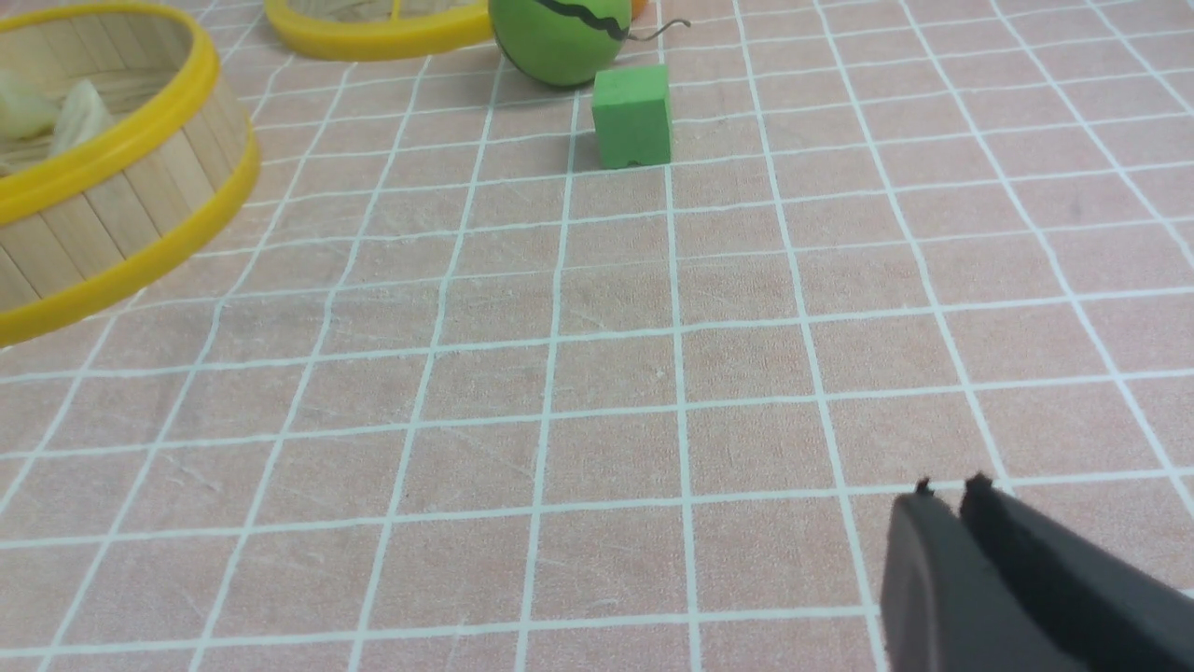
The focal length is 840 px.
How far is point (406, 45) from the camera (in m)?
0.527
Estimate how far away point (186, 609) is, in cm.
26.2
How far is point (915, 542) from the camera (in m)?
0.096
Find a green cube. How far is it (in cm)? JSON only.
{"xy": [631, 101], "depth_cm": 38.8}
